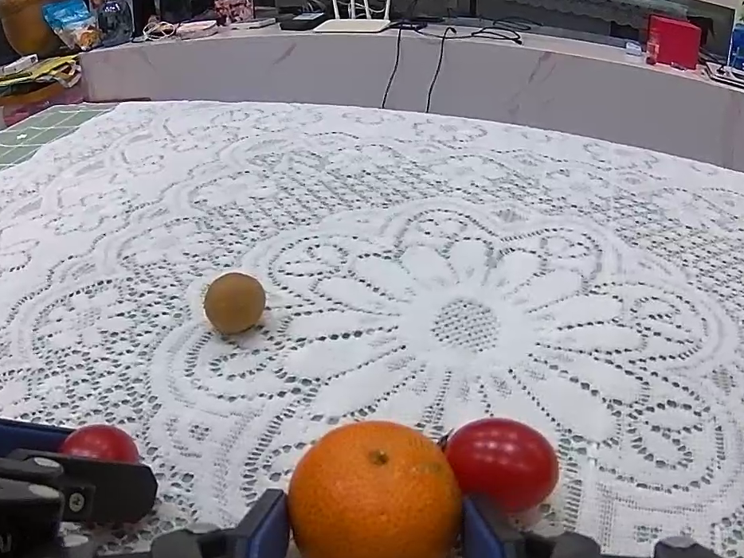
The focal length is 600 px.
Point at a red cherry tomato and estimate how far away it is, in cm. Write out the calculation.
Position in the image: (503, 460)
Opposite edges: (449, 439), (554, 484)
Apparent size = √((554 - 449)² + (484 - 439)²) = 114 px
True size ≈ 3.4 cm
Depth = focal length × true size / apparent size = 600 × 3.4 / 114 = 17.9 cm
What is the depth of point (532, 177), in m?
0.382
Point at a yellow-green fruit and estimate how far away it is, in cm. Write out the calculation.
Position in the image: (236, 298)
Opposite edges: (234, 272), (234, 333)
Apparent size = 333 - 272 = 61 px
True size ≈ 2.5 cm
Depth = focal length × true size / apparent size = 600 × 2.5 / 61 = 24.6 cm
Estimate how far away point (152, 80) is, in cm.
171.0
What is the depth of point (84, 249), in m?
0.319
